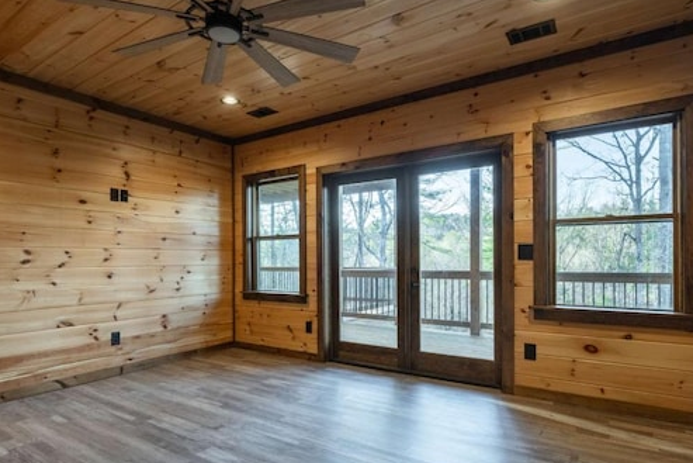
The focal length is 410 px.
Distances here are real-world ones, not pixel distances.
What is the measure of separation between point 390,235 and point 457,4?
221cm

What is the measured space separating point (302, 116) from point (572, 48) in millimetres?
2647

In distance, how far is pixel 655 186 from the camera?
3.11 meters

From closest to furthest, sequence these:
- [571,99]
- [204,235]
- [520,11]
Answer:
[520,11], [571,99], [204,235]

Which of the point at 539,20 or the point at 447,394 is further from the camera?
the point at 447,394

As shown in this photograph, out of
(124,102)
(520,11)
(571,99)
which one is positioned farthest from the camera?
(124,102)

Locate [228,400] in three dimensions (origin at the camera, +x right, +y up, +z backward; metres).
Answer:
(-0.99, -1.41, -3.29)

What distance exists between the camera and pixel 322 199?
4.64 m

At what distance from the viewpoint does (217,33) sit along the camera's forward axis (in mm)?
2258

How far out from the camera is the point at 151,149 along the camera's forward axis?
15.0ft

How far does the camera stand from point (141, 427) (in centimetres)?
275

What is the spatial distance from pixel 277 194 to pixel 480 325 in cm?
290

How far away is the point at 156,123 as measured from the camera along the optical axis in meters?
4.60

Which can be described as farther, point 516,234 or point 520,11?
point 516,234

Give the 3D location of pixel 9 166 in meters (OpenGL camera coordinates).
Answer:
(-2.90, 0.55, -3.45)

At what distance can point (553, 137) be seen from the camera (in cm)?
345

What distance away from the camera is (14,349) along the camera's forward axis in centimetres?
336

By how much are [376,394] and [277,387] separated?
901mm

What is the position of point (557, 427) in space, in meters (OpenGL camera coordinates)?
(1.45, -1.35, -2.78)

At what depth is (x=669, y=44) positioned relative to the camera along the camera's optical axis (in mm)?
3029

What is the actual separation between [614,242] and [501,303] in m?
0.97

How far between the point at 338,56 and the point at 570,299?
2584 mm

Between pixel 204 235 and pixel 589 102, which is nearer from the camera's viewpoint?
pixel 589 102
